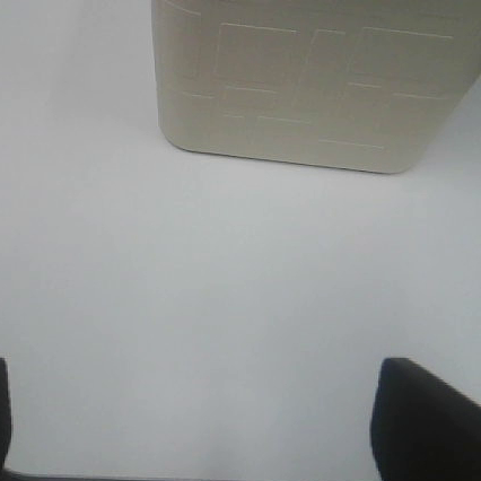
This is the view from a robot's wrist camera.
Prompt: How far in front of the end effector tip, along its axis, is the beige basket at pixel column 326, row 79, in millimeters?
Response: 294 millimeters.

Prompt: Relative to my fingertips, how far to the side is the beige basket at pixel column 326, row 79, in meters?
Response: Right: 0.097 meters.

